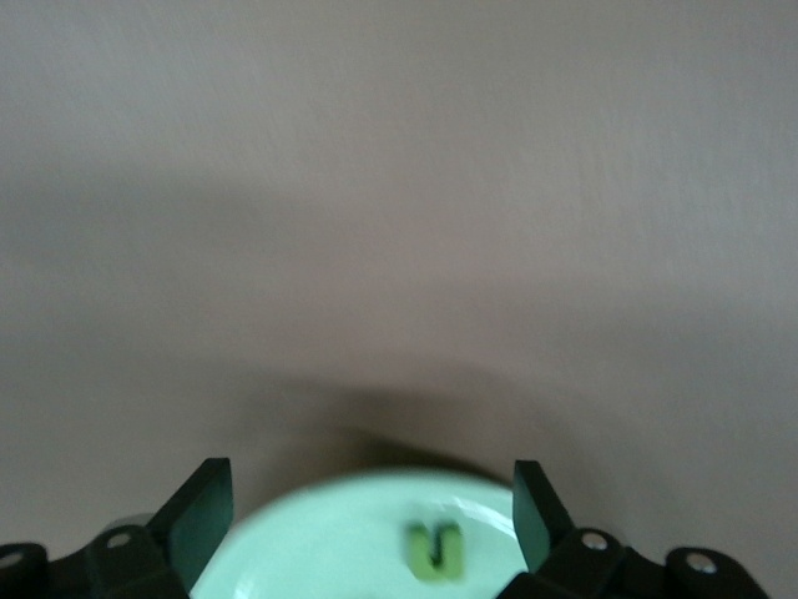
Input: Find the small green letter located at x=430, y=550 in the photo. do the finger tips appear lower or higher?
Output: In the photo, the finger tips appear higher than the small green letter located at x=430, y=550.
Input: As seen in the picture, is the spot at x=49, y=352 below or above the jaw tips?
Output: In the picture, the spot at x=49, y=352 is above the jaw tips.
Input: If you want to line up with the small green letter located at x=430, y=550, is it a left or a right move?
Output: With respect to the fingers, the small green letter located at x=430, y=550 is located on the right.
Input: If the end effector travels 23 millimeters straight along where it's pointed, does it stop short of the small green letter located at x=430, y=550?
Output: yes
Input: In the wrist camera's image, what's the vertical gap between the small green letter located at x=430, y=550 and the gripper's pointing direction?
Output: In the gripper's frame, the small green letter located at x=430, y=550 sits relative to its pointing line, up or down, at 47 millimeters down.
